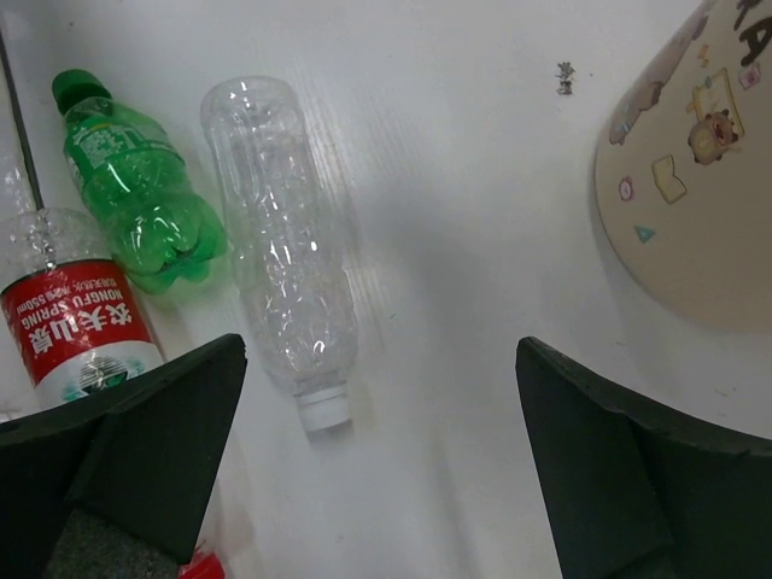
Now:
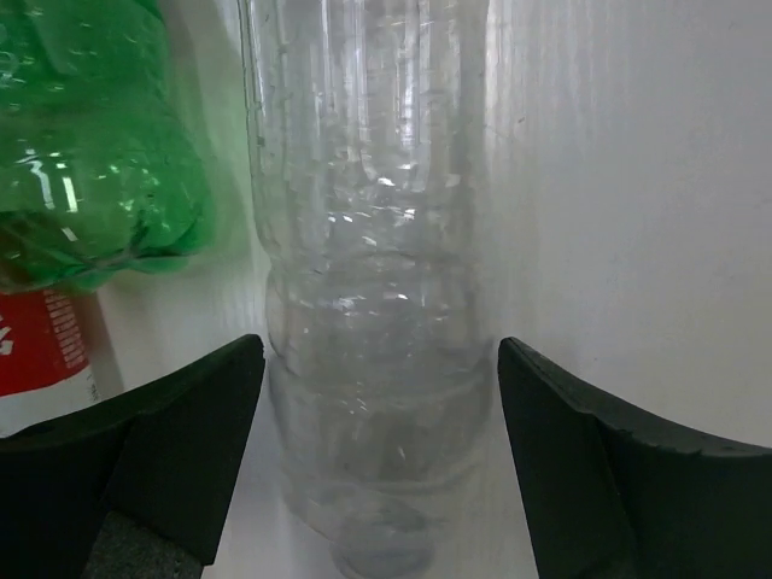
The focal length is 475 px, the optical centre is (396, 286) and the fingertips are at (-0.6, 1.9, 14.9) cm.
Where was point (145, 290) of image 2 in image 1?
[180, 304]
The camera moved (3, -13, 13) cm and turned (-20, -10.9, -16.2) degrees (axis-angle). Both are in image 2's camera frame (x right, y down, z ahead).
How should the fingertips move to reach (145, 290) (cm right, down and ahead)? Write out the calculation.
Same point in image 1: (180, 304)
Lens distortion: small
Without the rotation = (180, 304) rotated by (20, 10.9, 16.2) degrees = (298, 89)
Parallax in y = 89 − 290 = -201 px
Pixels from centre = 89 − 286 = -197 px
Depth = (focal length × move down − pixels from centre × move ahead) / parallax = (475 × (-13) − (-197) × 13) / (-201) = (-6175 − (-2561)) / (-201) = -3614 / (-201) = 18.0 cm
Right of the camera = (x − centre x) × depth / focal length = (145 − 396) × 18.0 / 475 = -9.5 cm
Down from the camera = (y − centre y) × depth / focal length = (290 − 286) × 18.0 / 475 = 0.2 cm
Offset = (right, down, depth) − fingertips = (-9.5, 0.2, 18.0) − (-0.6, 1.9, 14.9) = (-8.9, -1.7, 3.1) cm
Between the fingers? no
